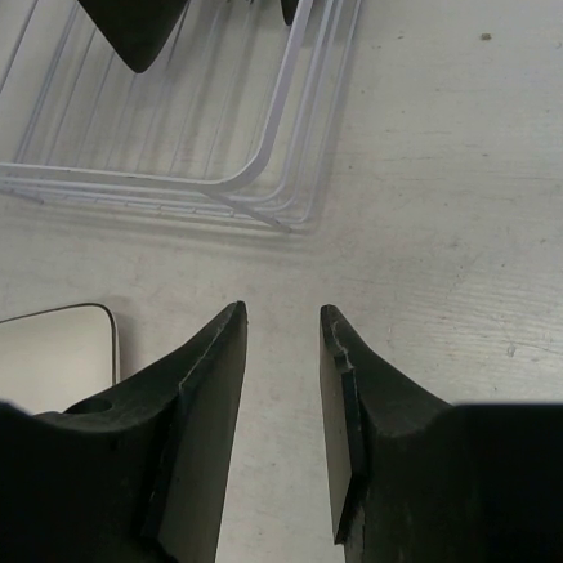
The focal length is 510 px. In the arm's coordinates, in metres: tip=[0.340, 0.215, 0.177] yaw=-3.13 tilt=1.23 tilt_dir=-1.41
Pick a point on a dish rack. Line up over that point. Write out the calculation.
Dish rack: at (218, 132)
Going straight down, the gripper lands at: (395, 369)
Offset right in the image ≈ -0.123 m
Offset up in the image ≈ 0.177 m
Image right, in the arm's axes = (cos(yaw), sin(yaw)) = (cos(-3.13), sin(-3.13)) = (-1.000, -0.012)
Image up, in the arm's axes = (-sin(yaw), cos(yaw)) = (0.012, -1.000)
Move = offset right × image right + offset up × image up = -0.123 × (-1.000, -0.012) + 0.177 × (0.012, -1.000) = (0.125, -0.176) m
New position = tip + move = (0.340, 0.215) + (0.125, -0.176) = (0.465, 0.039) m
Distance to move = √(0.125² + (-0.176)²) = 0.216 m
Lined up already (within 0.02 m)? 0.216 ≥ 0.02, so no
